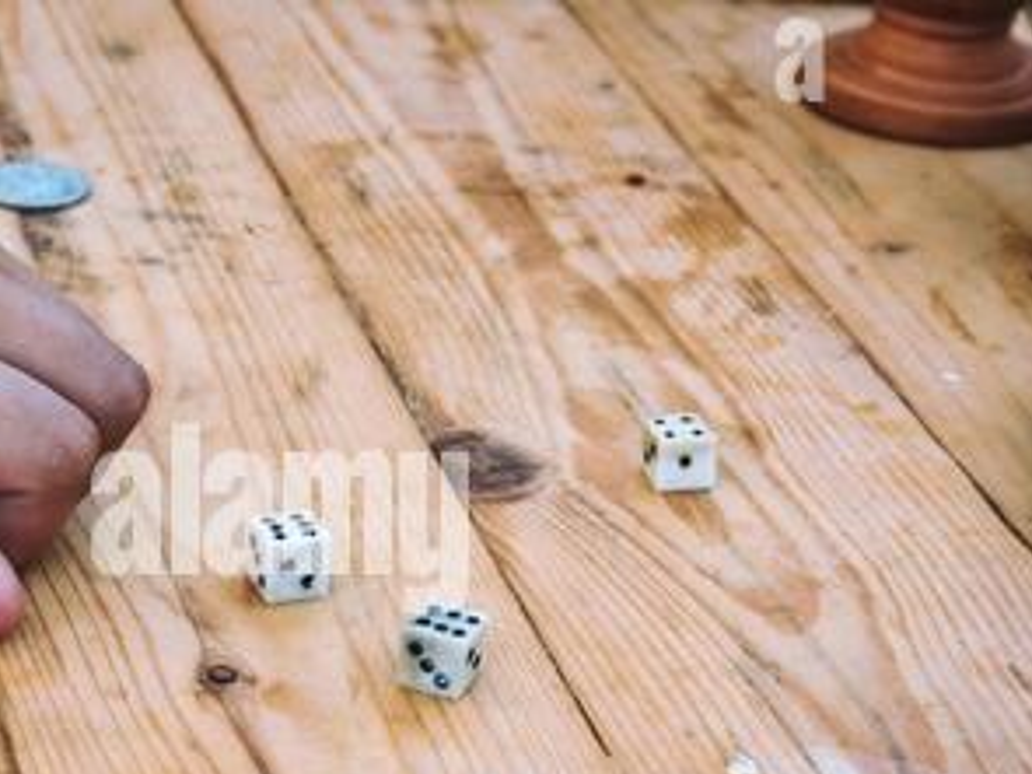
Question: Measure the straight-line distance from the silver coin at (33, 187) to the white die at (442, 649). No need to be exact. Reply in plain English.
Answer: A string stretched from the silver coin at (33, 187) to the white die at (442, 649) would measure 8 inches.

Question: Hey, which is nearer the camera, the white die at (442, 649) or the silver coin at (33, 187)? Reply in plain English.
Answer: Of the white die at (442, 649) and the silver coin at (33, 187), the camera is closer to the white die.

